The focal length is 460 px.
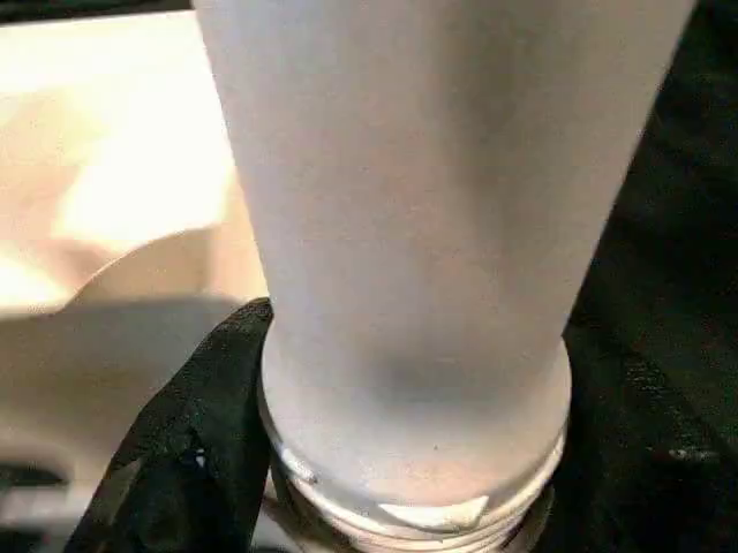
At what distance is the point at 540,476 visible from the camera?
0.244 feet

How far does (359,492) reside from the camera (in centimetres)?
7.4

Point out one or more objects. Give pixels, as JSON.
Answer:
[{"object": "tube", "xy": [427, 230]}]
